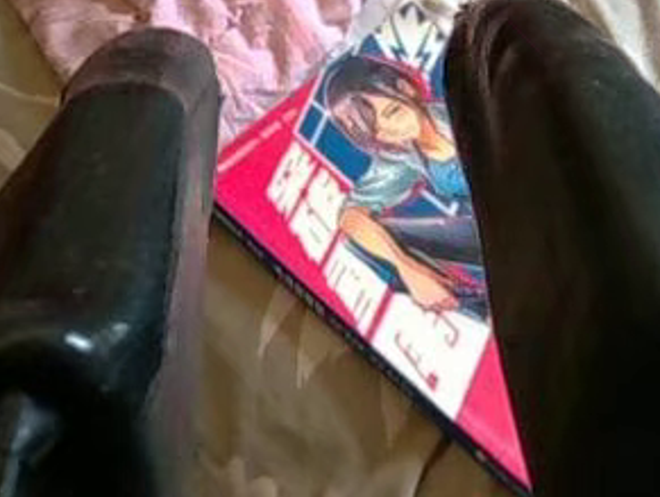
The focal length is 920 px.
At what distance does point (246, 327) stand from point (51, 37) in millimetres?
170

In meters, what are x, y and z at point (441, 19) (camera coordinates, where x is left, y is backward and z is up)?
(-0.056, -0.455, 0.116)

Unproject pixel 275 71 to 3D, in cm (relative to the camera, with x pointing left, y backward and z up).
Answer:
(2.5, -41.2, 8.1)

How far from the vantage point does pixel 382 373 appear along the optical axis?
0.357 meters

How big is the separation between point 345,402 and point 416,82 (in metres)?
0.153

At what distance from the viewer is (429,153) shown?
1.310ft

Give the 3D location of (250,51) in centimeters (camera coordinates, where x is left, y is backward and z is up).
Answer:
(3.7, -41.3, 9.1)

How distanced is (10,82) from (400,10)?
19.1 cm

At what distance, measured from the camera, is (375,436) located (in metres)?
0.355

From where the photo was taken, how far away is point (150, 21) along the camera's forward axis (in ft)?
1.336

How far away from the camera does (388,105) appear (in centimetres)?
41.2

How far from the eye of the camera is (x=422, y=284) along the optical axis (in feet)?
1.205

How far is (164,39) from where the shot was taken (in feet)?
0.318

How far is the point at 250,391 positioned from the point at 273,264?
52mm

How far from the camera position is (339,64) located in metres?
0.420

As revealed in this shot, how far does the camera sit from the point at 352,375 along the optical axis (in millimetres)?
362

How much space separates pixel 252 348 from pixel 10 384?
0.304 metres
